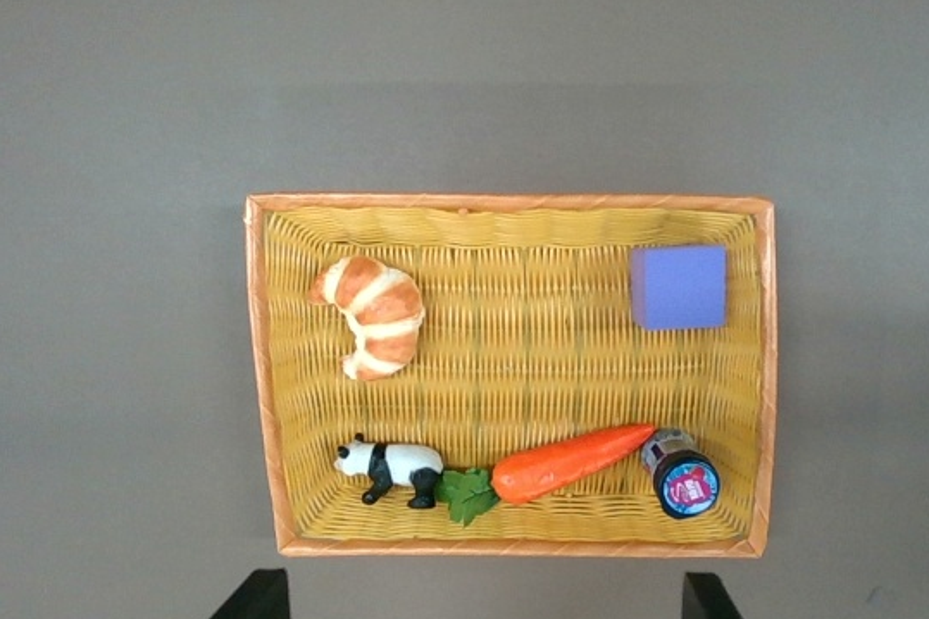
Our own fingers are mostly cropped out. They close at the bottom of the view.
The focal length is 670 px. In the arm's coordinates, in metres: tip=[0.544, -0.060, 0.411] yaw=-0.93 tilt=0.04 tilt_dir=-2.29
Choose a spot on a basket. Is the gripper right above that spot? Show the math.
Basket: pixel (535, 356)
Where the gripper would land: (512, 372)
Offset right in the image ≈ 0.019 m
Offset up in the image ≈ 0.014 m
Image right, in the arm's axes = (cos(yaw), sin(yaw)) = (cos(-0.93), sin(-0.93)) = (0.598, -0.802)
Image up, in the arm's axes = (-sin(yaw), cos(yaw)) = (0.802, 0.598)
Move = offset right × image right + offset up × image up = 0.019 × (0.598, -0.802) + 0.014 × (0.802, 0.598) = (0.023, -0.007) m
Goal = tip + move = (0.544, -0.060) + (0.023, -0.007) = (0.567, -0.067) m
Distance to move = √(0.023² + (-0.007)²) = 0.024 m
Lined up (within 0.02 m)? 0.024 ≥ 0.02, so no
